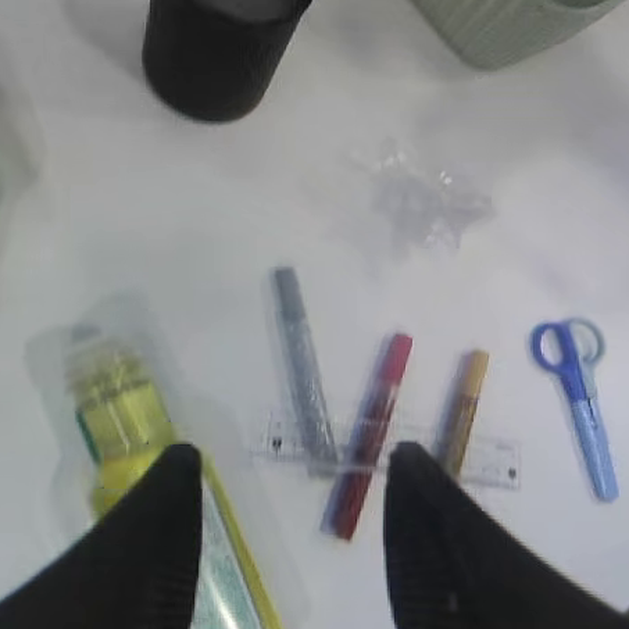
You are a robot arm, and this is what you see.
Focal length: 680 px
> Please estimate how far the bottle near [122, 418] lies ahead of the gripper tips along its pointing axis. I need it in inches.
Still 7.1 inches.
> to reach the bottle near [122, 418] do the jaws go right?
No.
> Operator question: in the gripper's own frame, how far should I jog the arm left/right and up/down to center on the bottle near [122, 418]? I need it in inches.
It's 3.1 inches left and 3.6 inches down.
